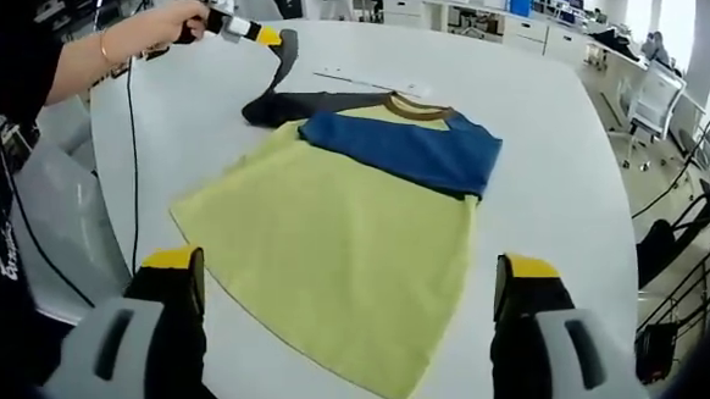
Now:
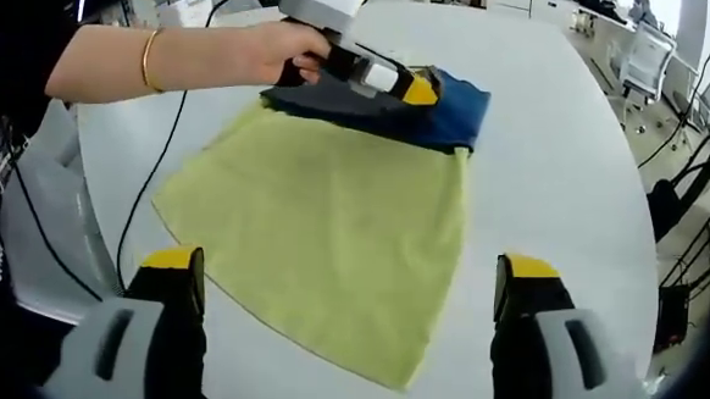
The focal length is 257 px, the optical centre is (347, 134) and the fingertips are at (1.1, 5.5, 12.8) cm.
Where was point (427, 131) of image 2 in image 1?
[440, 175]
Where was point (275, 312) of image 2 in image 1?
[294, 333]
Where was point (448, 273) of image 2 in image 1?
[451, 307]
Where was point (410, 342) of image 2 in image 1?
[412, 364]
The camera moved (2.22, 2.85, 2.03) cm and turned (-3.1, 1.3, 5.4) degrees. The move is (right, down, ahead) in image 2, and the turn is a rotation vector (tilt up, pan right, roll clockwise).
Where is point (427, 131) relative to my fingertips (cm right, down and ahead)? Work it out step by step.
In image 1: (440, 175)
Lens distortion: too large to triangulate
Estimated depth ~ 29.9 cm
Right of the camera ~ 9.6 cm
Down from the camera ~ -0.4 cm
From the fingertips = (right, down, depth) - fingertips = (9.6, -0.4, 29.9) - (1.1, 5.5, 12.8) = (8.5, -5.9, 17.1) cm
Is that point where the fingertips would close? no
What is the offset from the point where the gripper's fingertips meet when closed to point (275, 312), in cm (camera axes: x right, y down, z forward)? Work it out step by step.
In image 1: (294, 333)
Lens distortion: too large to triangulate
Estimated depth ~ 16.1 cm
Right of the camera ~ -5.7 cm
Down from the camera ~ 14.0 cm
From the fingertips = (right, down, depth) - fingertips = (-5.7, 14.0, 16.1) - (1.1, 5.5, 12.8) = (-6.8, 8.5, 3.3) cm
Is that point where the fingertips would close? no
